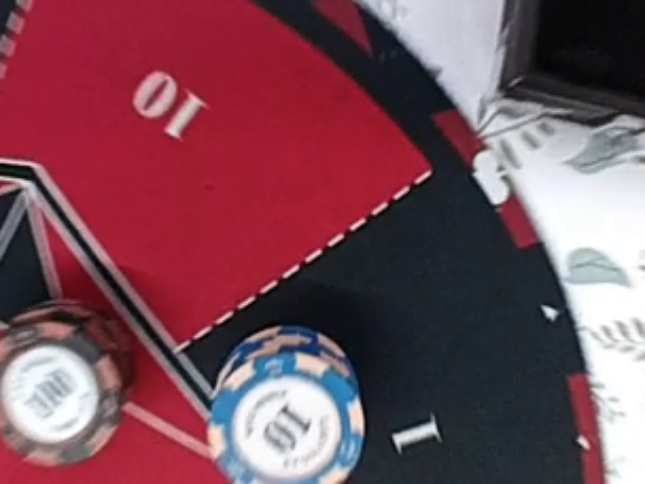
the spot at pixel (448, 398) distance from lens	205 mm
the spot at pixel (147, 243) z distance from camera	202 mm
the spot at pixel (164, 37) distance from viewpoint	202 mm
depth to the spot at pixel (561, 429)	205 mm
